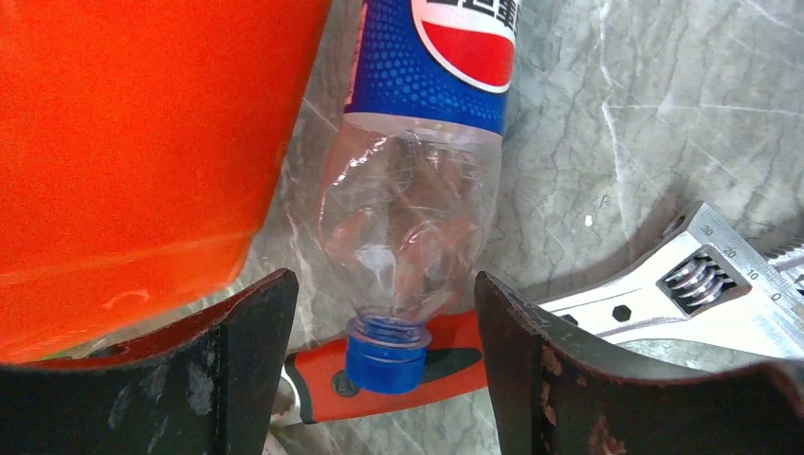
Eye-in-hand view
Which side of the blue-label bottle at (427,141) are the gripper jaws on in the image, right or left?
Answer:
Left
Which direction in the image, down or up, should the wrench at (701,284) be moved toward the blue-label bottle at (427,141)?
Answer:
Up
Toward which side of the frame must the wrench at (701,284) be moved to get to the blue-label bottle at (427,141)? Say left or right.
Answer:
Left
